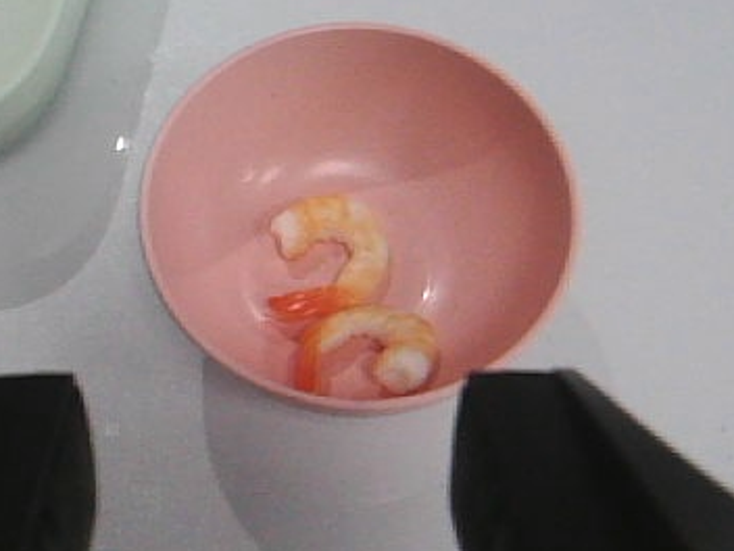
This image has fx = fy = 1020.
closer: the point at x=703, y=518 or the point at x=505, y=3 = point at x=703, y=518
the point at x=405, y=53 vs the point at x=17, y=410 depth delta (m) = 0.246
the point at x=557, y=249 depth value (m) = 0.315
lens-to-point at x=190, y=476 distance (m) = 0.338
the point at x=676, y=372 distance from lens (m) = 0.359
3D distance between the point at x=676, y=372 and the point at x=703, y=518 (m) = 0.283
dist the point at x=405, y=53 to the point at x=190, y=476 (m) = 0.158
